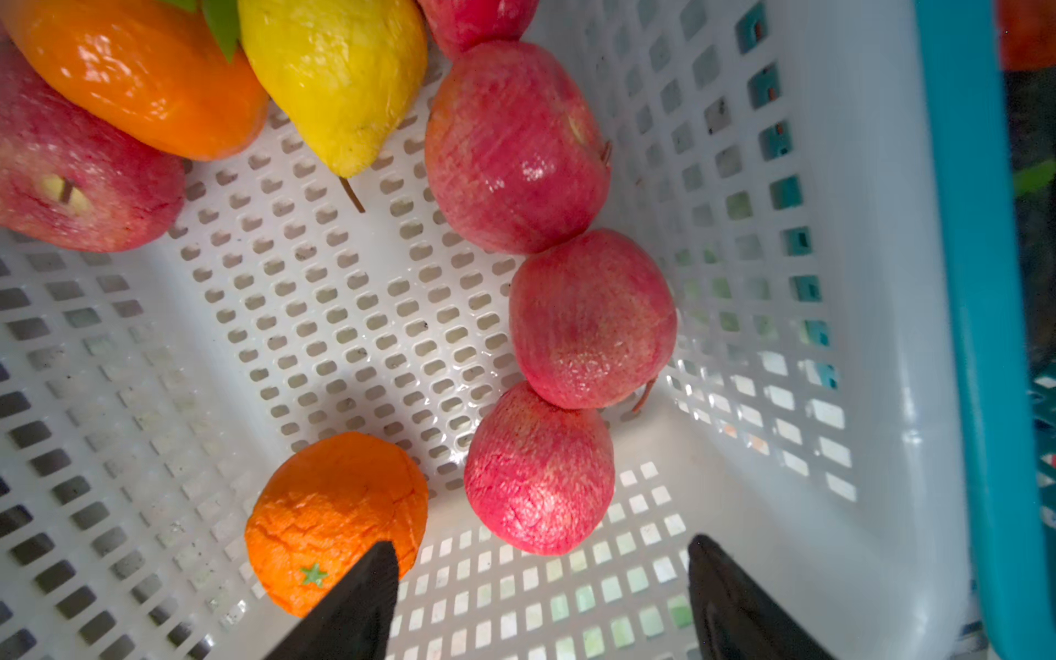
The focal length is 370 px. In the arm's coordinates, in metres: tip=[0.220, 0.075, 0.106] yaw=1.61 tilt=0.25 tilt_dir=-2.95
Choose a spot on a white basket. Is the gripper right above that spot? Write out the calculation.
White basket: pixel (302, 319)
Spot straight below the gripper: (536, 484)
Gap right in the image ≈ -0.110 m
Gap up in the image ≈ 0.042 m
Image right, in the arm's axes = (cos(yaw), sin(yaw)) = (cos(1.61), sin(1.61)) = (-0.039, 0.999)
Image up, in the arm's axes = (-sin(yaw), cos(yaw)) = (-0.999, -0.039)
Move = gap right * image right + gap up * image up = -0.110 * (-0.039, 0.999) + 0.042 * (-0.999, -0.039) = (-0.038, -0.112) m
New position = tip + move = (0.220, 0.075) + (-0.038, -0.112) = (0.182, -0.037) m
Distance to move = sqrt((-0.038)^2 + (-0.112)^2) = 0.118 m
Lined up (within 0.02 m)? 0.118 >= 0.02, so no
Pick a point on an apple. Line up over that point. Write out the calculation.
Apple: pixel (515, 143)
Spot straight below the gripper: (536, 484)
Gap right in the image ≈ -0.006 m
Gap up in the image ≈ 0.097 m
Image right, in the arm's axes = (cos(yaw), sin(yaw)) = (cos(1.61), sin(1.61)) = (-0.039, 0.999)
Image up, in the arm's axes = (-sin(yaw), cos(yaw)) = (-0.999, -0.039)
Move = gap right * image right + gap up * image up = -0.006 * (-0.039, 0.999) + 0.097 * (-0.999, -0.039) = (-0.097, -0.010) m
New position = tip + move = (0.220, 0.075) + (-0.097, -0.010) = (0.123, 0.065) m
Distance to move = sqrt((-0.097)^2 + (-0.010)^2) = 0.098 m
Lined up before the move (within 0.02 m)? 0.098 >= 0.02, so no
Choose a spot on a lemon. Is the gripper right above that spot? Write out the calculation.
Lemon: pixel (339, 56)
Spot straight below the gripper: (536, 484)
Gap right in the image ≈ -0.057 m
Gap up in the image ≈ 0.122 m
Image right, in the arm's axes = (cos(yaw), sin(yaw)) = (cos(1.61), sin(1.61)) = (-0.039, 0.999)
Image up, in the arm's axes = (-sin(yaw), cos(yaw)) = (-0.999, -0.039)
Move = gap right * image right + gap up * image up = -0.057 * (-0.039, 0.999) + 0.122 * (-0.999, -0.039) = (-0.120, -0.062) m
New position = tip + move = (0.220, 0.075) + (-0.120, -0.062) = (0.100, 0.013) m
Distance to move = sqrt((-0.120)^2 + (-0.062)^2) = 0.135 m
Lined up (within 0.02 m)? 0.135 >= 0.02, so no
